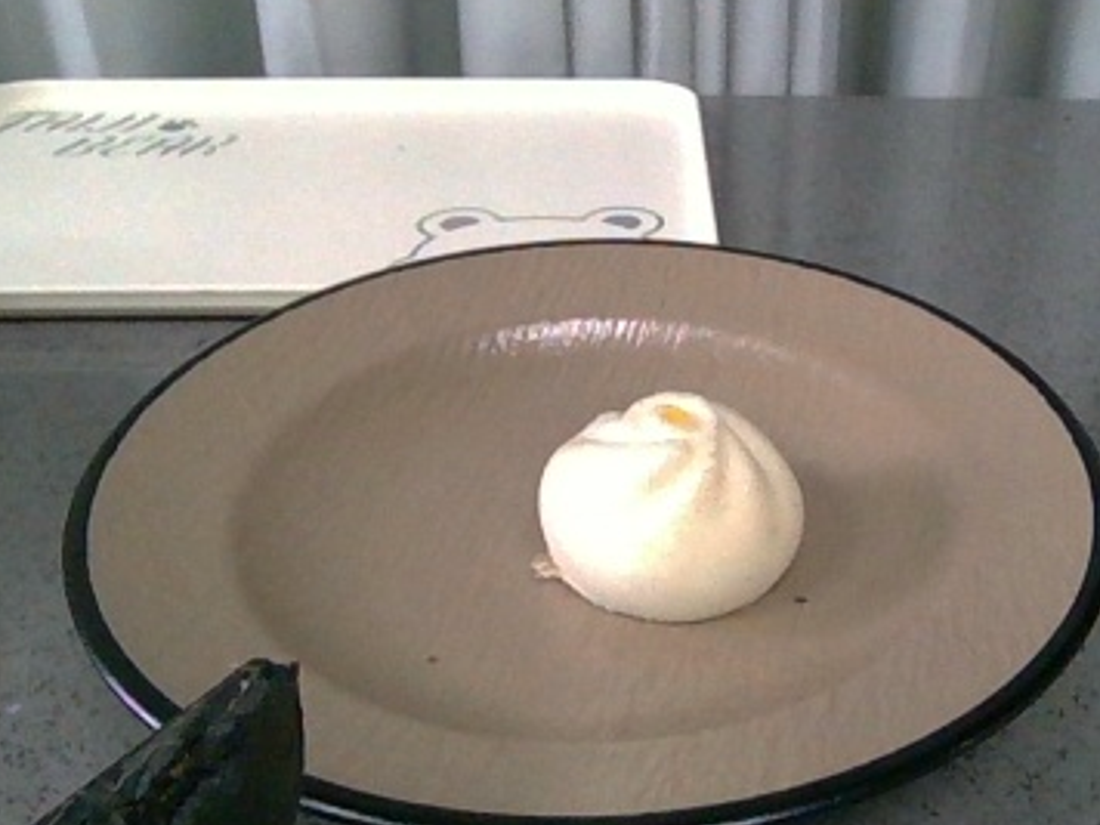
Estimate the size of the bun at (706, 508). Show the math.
Actual span ~ 5.8 cm
Edges: (539, 508), (804, 508)
Span in the image = 804 - 539 = 265 px
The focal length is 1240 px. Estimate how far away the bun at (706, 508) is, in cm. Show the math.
Distance = focal length * actual span / span in the image = 1240 * 5.8 / 265 = 27.1 cm
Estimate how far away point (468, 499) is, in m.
0.307
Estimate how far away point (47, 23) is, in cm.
69.9
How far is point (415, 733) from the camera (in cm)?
21.1
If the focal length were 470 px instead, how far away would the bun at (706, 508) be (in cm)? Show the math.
Distance = focal length * actual span / span in the image = 470 * 5.8 / 265 = 10.3 cm
